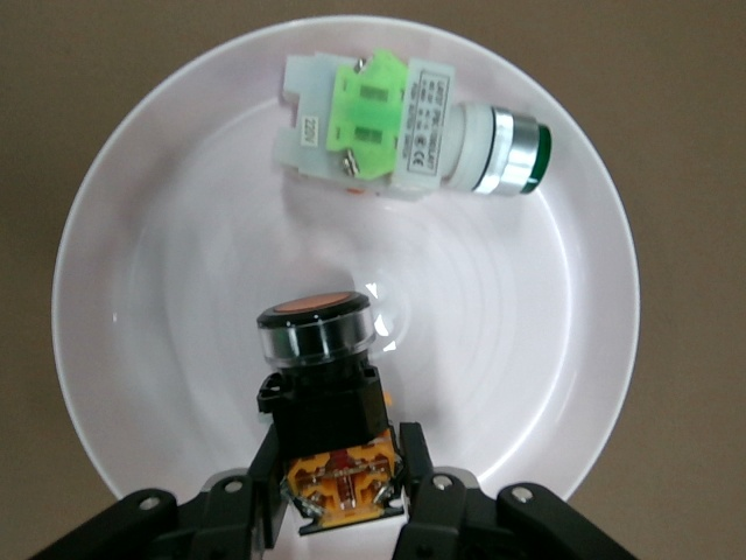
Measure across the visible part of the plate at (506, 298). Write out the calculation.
True span ≈ 18.0 cm
Opposite edges: (58, 260), (634, 255)
Span in pixels = √((634 − 58)² + (260 − 255)²) = 576 px
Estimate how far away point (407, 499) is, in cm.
12.9
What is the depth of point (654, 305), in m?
0.175
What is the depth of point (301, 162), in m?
0.137
